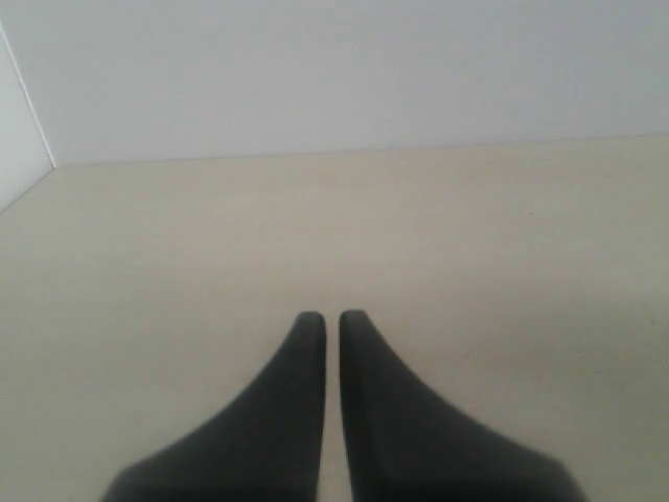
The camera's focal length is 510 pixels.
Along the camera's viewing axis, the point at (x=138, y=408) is 342 mm out.
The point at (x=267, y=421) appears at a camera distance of 70 mm.
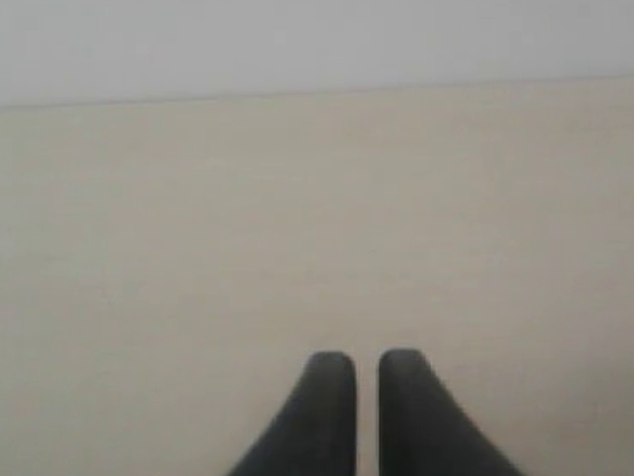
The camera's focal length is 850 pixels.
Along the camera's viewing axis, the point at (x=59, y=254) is 517 mm out.
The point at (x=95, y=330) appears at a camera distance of 449 mm.
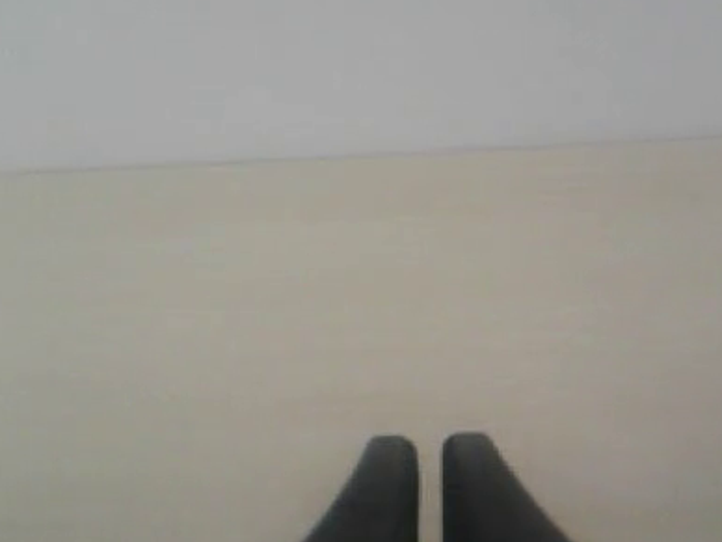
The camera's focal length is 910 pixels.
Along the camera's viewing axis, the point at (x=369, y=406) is 431 mm out.
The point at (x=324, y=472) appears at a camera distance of 396 mm.
